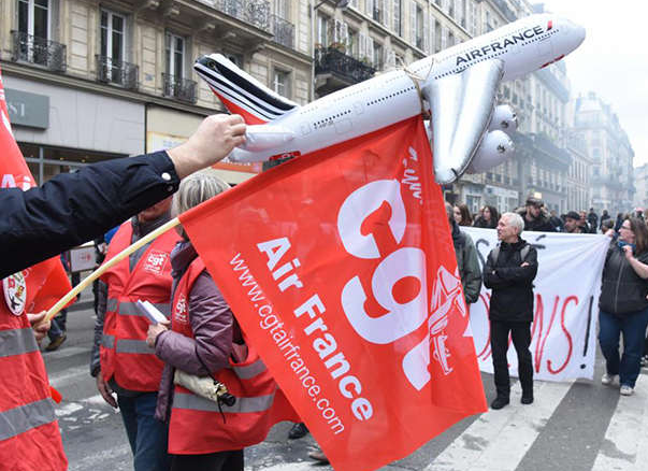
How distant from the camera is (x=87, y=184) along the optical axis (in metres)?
1.39

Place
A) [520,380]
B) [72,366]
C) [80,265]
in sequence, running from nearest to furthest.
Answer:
[520,380], [72,366], [80,265]

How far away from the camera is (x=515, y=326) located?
19.9 ft

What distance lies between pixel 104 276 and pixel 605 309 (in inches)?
209

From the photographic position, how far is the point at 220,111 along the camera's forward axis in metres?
19.9

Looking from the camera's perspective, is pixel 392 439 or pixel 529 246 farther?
pixel 529 246

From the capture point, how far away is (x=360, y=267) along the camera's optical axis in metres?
2.29

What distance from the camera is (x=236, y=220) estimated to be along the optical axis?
7.19 feet

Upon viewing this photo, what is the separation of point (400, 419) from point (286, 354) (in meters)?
0.52

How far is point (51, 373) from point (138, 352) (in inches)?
191

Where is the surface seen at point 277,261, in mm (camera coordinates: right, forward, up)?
(-167, 2206, -95)

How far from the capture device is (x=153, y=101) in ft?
58.7

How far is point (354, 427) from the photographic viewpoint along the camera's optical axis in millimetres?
2178

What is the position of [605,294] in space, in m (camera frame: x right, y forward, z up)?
(2.99, 6.47, -0.62)

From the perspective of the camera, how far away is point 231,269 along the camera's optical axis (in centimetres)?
217

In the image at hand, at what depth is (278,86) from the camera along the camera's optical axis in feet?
76.0

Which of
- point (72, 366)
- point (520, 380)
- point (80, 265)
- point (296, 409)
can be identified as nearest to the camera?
point (296, 409)

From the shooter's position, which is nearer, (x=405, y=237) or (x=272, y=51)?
(x=405, y=237)

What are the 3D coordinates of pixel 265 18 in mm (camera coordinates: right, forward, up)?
(-2029, 21559, 7568)

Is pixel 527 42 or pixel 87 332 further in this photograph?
pixel 87 332

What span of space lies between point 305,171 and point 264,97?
1.10 ft

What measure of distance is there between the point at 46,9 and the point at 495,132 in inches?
630

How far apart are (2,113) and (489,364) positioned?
642 cm
